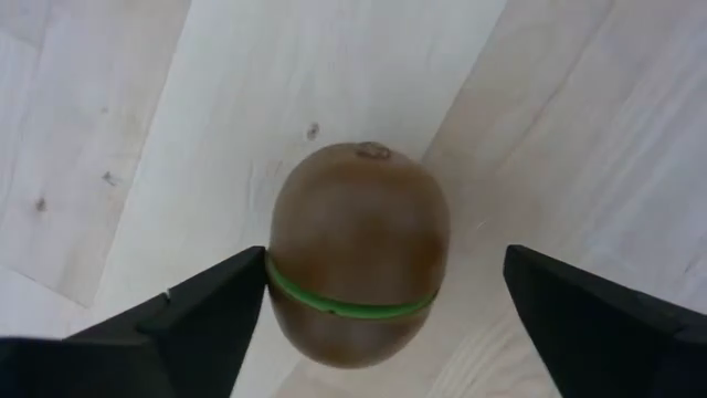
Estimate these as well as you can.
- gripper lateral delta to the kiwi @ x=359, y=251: left: 0.9 cm
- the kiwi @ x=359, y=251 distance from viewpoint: 8.8 cm
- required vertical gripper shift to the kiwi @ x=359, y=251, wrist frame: up: 1.4 cm
